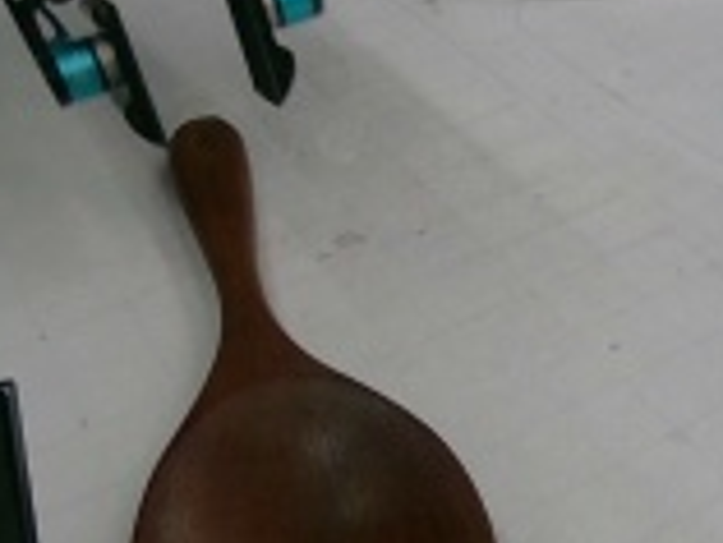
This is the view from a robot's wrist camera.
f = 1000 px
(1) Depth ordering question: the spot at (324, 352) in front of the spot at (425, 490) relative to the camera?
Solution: No
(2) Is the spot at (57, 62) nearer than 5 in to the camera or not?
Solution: No
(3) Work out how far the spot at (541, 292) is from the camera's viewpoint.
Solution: 10.6 in
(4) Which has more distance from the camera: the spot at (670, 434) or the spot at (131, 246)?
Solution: The spot at (131, 246)
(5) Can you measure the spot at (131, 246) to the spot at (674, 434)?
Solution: 6.4 in
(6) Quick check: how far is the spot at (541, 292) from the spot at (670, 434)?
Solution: 2.2 in
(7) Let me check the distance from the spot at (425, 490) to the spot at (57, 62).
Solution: 5.7 in
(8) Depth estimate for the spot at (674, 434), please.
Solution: 9.1 in
